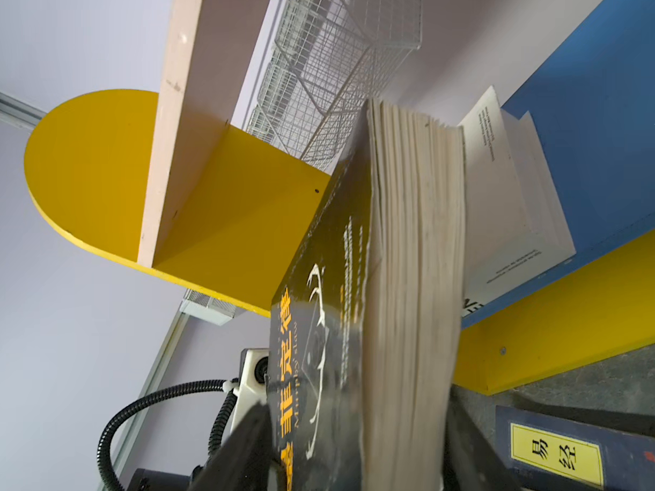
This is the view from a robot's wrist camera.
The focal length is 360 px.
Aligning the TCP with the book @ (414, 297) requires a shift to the right.
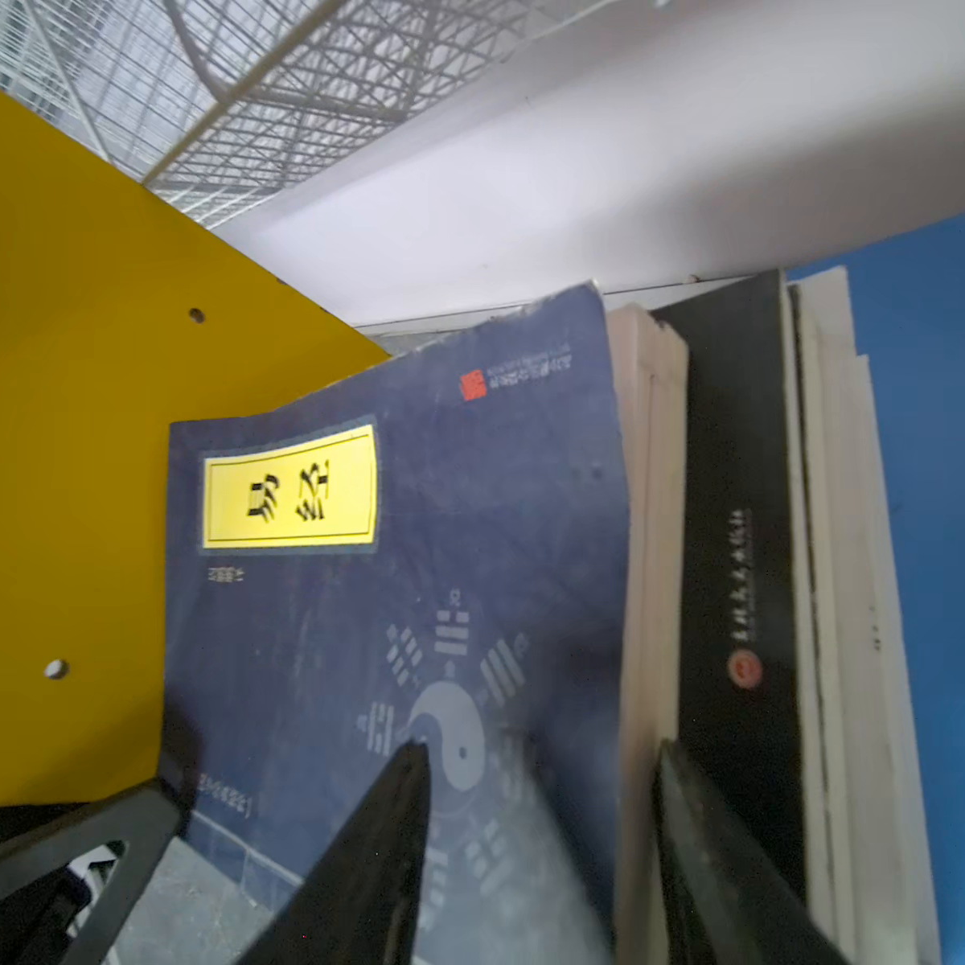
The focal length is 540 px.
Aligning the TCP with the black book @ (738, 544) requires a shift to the right.
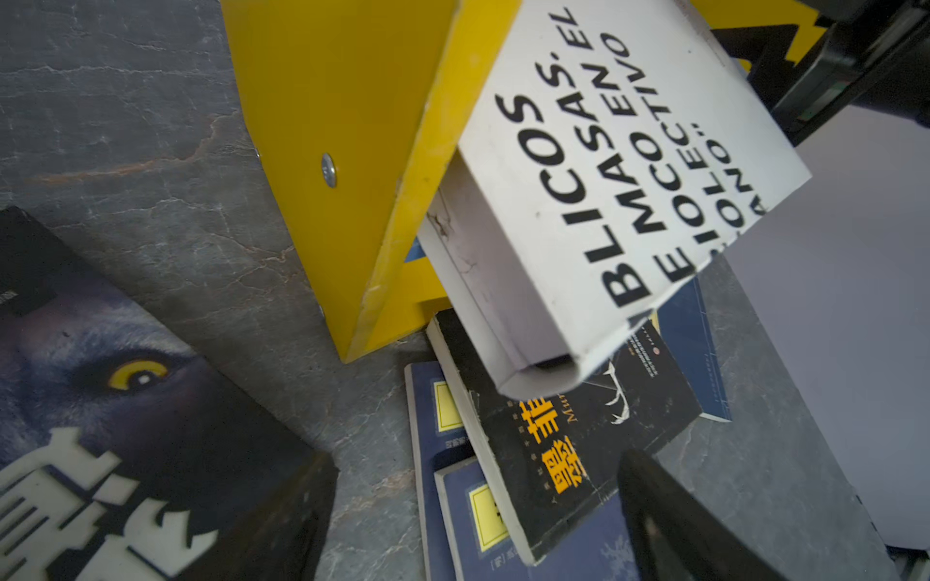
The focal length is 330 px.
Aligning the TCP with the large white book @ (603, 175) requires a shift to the right.
